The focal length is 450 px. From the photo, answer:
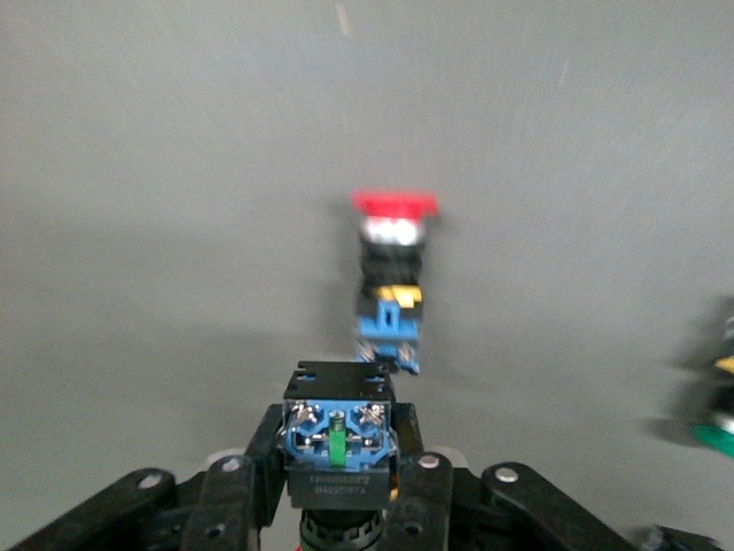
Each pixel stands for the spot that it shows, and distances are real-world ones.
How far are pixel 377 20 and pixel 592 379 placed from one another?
0.679 ft

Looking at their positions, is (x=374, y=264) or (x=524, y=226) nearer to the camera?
(x=374, y=264)

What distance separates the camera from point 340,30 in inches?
8.02

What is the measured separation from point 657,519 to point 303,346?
21.8 cm

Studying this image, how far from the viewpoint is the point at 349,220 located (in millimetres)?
220

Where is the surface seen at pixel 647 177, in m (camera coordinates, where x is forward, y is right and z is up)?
(0.211, 0.133, 0.049)

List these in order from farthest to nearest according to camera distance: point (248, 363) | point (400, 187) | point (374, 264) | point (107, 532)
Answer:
1. point (248, 363)
2. point (400, 187)
3. point (374, 264)
4. point (107, 532)

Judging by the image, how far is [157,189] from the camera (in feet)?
0.725

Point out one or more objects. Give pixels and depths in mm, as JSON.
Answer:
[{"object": "red button", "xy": [395, 206], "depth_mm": 191}]

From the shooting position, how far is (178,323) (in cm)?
23.4

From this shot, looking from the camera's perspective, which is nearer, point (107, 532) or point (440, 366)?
point (107, 532)

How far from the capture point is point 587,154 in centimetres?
21.0

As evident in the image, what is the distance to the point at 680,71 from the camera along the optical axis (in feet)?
0.662

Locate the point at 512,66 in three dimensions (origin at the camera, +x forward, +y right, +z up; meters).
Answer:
(0.204, 0.065, 0.099)

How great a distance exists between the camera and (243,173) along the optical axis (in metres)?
0.218

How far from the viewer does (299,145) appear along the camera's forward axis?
214 millimetres

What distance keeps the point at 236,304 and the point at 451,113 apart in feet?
0.469

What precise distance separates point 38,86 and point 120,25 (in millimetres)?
51
